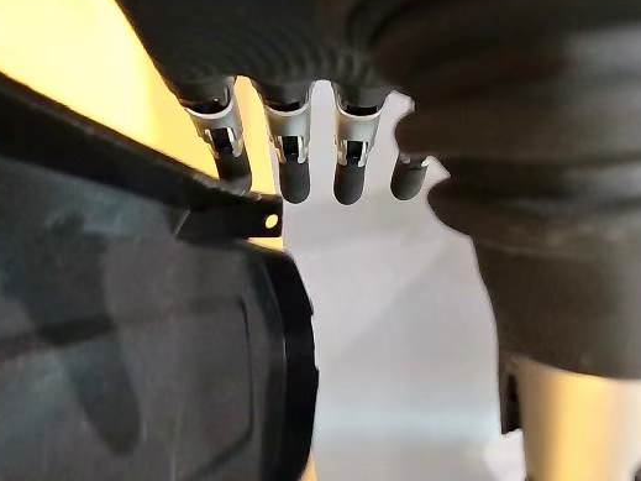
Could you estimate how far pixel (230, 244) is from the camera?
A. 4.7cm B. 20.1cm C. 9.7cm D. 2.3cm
B
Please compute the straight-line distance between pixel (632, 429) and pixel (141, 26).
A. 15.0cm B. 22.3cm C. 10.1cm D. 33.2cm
C
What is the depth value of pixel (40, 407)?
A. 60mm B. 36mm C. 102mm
C
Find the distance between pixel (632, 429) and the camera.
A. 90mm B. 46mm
B
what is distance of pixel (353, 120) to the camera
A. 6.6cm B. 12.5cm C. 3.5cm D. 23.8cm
B
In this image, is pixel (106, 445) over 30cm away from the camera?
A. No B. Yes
A
